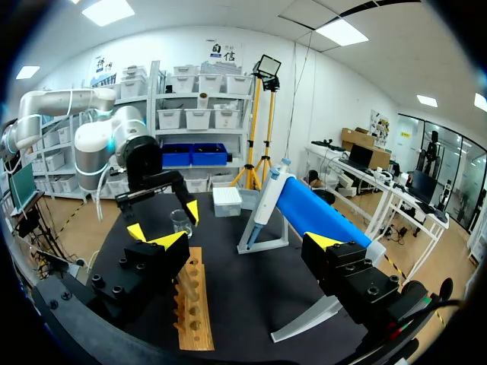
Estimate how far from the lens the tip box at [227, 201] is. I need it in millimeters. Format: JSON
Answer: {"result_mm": 601}
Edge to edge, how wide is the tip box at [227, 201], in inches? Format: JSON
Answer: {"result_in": 4.3}
